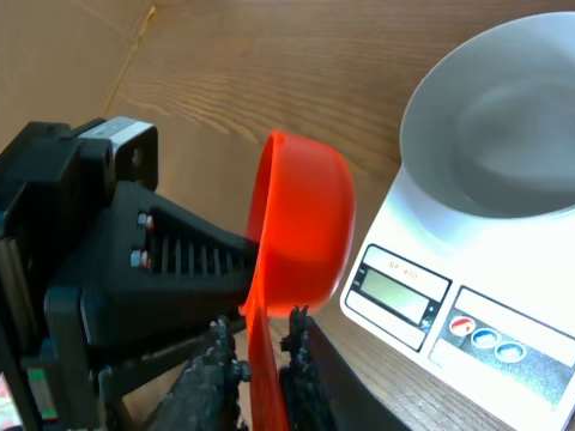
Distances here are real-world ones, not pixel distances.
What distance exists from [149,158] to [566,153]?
233 millimetres

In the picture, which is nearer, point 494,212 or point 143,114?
point 494,212

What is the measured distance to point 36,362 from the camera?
10.6cm

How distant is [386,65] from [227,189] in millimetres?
224

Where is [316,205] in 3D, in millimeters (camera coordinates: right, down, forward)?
(8, -3, 118)

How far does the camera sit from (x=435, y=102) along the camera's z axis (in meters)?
0.263

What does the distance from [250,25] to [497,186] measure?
43.3 centimetres

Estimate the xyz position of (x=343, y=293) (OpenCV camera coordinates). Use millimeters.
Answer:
(44, 64, 323)

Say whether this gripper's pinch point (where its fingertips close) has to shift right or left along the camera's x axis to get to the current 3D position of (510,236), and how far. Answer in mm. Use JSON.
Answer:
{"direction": "right", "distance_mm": 142}

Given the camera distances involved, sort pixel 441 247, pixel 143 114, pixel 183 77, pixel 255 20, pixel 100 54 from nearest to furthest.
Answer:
pixel 441 247 → pixel 255 20 → pixel 183 77 → pixel 143 114 → pixel 100 54

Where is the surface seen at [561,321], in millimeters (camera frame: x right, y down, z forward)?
(152, 59, 231)

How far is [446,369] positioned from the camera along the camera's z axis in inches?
10.36

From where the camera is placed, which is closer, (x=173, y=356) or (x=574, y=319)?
(x=173, y=356)

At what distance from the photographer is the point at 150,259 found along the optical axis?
0.124 metres

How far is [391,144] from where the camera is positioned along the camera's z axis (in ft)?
1.166

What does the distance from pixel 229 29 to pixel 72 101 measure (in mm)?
396

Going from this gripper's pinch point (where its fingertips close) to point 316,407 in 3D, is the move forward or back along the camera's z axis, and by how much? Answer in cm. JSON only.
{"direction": "back", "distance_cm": 3.3}

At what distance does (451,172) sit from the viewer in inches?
10.53

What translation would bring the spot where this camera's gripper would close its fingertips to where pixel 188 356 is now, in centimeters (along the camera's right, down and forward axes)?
(-2.5, 1.4, 3.7)

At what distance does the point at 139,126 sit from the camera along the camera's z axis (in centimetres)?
17.6

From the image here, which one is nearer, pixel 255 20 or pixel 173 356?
pixel 173 356

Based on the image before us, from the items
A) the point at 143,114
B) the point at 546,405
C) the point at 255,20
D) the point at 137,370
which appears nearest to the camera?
the point at 137,370

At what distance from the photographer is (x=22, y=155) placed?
105 millimetres

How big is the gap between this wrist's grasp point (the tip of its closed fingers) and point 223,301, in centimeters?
3.5

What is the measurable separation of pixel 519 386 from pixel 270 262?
0.666ft

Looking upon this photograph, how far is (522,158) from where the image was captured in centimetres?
25.0

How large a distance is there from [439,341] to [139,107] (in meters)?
0.644
